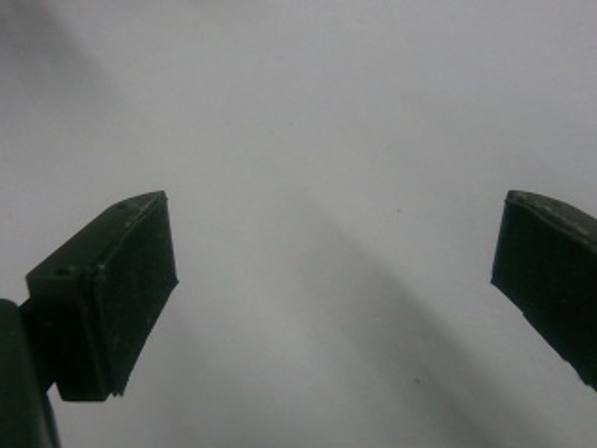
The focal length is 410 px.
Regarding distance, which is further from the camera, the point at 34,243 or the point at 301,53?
the point at 301,53

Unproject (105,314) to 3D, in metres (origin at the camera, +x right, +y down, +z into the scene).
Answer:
(-0.032, 0.015, 0.068)

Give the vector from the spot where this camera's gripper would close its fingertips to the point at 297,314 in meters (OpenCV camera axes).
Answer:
(-0.011, 0.027, 0.037)

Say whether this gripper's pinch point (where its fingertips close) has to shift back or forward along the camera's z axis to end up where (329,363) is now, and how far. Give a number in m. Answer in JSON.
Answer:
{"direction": "forward", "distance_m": 0.026}

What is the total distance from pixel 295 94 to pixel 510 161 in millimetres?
105

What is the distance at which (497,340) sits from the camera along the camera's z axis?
13.1 cm

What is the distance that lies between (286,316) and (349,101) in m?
0.11

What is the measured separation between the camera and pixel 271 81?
0.696 feet

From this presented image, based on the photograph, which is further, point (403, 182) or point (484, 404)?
point (403, 182)

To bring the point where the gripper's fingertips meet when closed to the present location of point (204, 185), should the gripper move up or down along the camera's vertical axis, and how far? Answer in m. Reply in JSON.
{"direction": "up", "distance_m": 0.024}

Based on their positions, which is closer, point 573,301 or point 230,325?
point 573,301

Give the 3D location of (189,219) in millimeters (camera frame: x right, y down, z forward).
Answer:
(-48, -2, 180)

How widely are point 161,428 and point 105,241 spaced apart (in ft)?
0.31

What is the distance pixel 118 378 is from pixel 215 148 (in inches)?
5.54

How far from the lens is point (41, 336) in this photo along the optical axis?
0.07m

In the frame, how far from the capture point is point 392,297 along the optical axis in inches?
5.70

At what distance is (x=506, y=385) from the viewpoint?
0.407 ft

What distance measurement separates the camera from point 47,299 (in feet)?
0.21

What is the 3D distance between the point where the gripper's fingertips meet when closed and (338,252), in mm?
46

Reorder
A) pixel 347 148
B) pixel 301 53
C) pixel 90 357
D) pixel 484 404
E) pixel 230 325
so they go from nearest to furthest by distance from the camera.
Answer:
pixel 90 357, pixel 484 404, pixel 230 325, pixel 347 148, pixel 301 53

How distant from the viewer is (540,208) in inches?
3.25

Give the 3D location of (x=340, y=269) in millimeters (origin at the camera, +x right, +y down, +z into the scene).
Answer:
(16, 17, 154)

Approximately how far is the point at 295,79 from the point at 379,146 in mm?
63

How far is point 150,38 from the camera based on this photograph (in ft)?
0.83

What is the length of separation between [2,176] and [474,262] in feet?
0.77

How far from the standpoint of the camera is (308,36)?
22.4 centimetres

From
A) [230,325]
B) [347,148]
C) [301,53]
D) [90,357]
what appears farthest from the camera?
[301,53]
